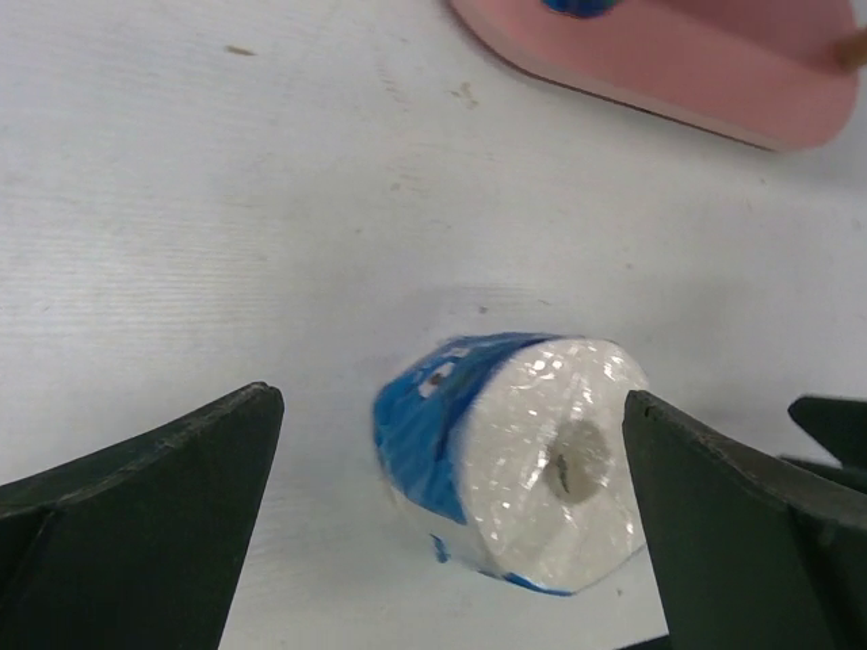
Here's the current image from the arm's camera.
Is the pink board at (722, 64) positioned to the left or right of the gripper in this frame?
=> Right, as far as I can tell.
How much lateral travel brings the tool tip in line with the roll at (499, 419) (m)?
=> It's 0.016 m to the right.
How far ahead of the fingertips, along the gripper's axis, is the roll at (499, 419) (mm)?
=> The roll at (499, 419): 39 mm.
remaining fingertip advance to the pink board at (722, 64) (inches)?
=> About 12.8 in along the axis.
